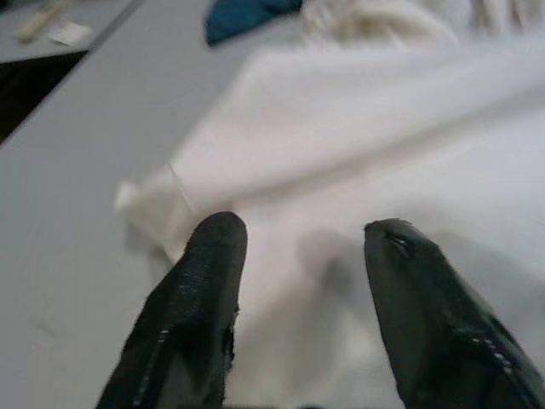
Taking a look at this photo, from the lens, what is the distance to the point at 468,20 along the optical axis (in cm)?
21.4

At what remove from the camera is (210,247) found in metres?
0.08

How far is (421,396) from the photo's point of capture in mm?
67

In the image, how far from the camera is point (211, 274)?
69 mm

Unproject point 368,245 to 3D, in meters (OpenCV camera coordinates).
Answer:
(0.028, 0.012, 0.103)

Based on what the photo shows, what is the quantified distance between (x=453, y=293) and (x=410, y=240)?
0.056 ft

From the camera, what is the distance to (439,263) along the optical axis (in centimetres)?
7.2

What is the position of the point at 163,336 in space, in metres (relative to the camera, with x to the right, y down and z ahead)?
(-0.018, 0.022, 0.058)

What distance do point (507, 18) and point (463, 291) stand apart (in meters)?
0.21

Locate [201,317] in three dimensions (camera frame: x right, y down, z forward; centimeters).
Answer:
(-1.3, 1.9, 6.1)

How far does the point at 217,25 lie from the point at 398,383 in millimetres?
441

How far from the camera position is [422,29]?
8.47 inches

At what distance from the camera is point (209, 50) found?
1.398ft

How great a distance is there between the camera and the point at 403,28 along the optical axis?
215 mm

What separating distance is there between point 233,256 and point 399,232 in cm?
4.0

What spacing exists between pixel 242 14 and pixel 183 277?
430 mm

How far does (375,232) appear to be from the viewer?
9.6 centimetres
